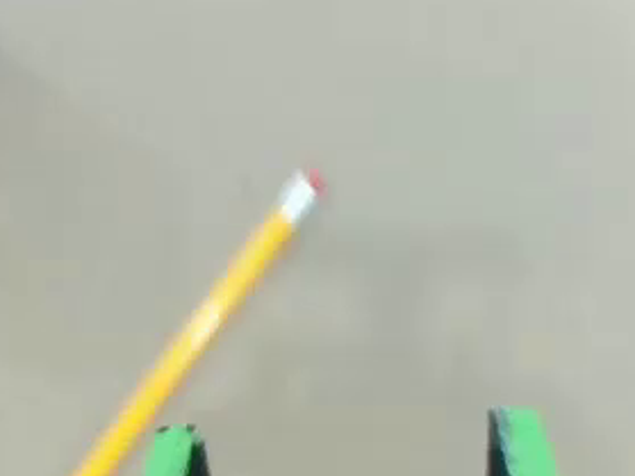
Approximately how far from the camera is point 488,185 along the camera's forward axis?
0.279m

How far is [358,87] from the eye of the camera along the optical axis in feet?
0.930

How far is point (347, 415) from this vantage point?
270 mm

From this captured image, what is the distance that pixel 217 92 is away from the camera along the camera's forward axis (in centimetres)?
28.4

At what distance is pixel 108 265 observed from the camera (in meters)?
0.277

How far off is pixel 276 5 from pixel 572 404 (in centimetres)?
17.4

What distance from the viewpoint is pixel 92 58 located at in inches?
11.25

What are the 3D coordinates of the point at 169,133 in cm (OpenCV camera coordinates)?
(-5.1, -3.6, 28.2)

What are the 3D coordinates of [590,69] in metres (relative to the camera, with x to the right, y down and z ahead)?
(0.098, -0.062, 0.284)

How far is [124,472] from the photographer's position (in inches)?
10.55

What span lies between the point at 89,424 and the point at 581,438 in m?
0.169

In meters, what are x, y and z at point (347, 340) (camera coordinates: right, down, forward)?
(0.010, 0.034, 0.273)

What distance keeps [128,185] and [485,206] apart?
12.3 cm

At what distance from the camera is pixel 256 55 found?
285 millimetres

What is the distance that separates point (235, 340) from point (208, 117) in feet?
0.253

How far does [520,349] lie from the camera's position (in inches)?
10.72

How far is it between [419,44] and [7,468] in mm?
208

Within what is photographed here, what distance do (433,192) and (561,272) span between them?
0.052 meters
